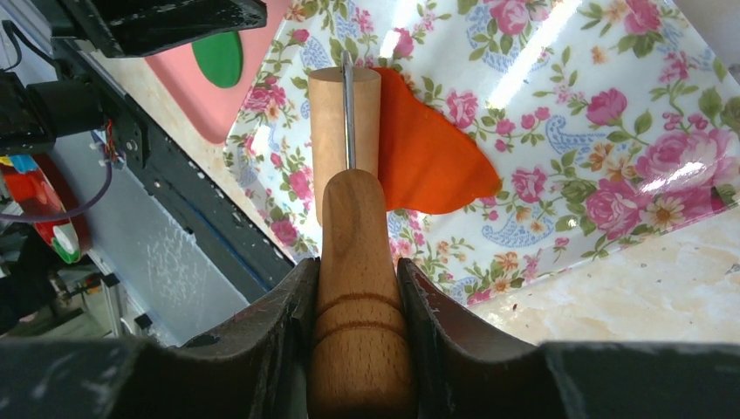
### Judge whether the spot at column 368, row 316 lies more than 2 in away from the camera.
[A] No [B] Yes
B

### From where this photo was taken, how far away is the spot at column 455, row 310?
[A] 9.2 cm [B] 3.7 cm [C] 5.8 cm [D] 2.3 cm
A

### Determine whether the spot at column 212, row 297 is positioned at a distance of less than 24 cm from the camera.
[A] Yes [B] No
B

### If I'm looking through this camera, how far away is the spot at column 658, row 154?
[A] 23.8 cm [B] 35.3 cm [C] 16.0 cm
C

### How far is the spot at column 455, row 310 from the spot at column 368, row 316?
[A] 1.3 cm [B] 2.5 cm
B

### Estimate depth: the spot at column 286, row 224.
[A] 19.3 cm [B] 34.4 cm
B

